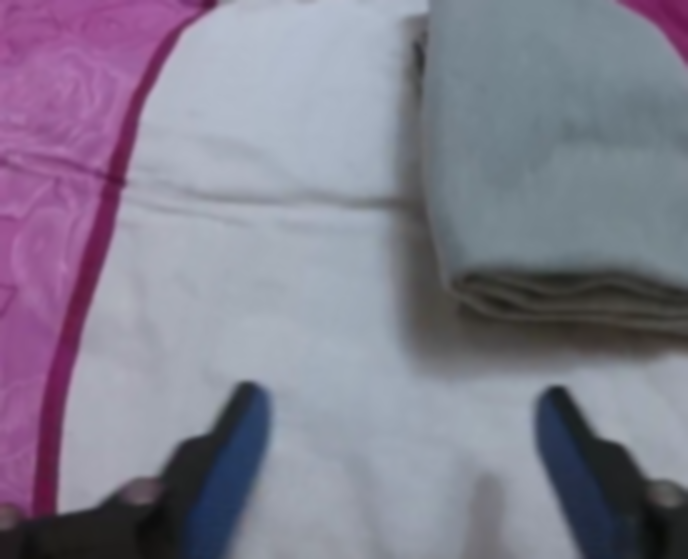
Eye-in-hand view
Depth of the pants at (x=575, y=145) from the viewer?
17.3 centimetres.
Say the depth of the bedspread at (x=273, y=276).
16.7 centimetres.
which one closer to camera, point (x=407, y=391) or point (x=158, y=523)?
Point (x=158, y=523).
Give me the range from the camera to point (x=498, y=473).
13.6 centimetres.
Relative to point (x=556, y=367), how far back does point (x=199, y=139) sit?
3.5 centimetres.
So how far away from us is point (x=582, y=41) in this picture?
19.2 centimetres.
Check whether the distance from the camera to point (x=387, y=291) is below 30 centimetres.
Yes.
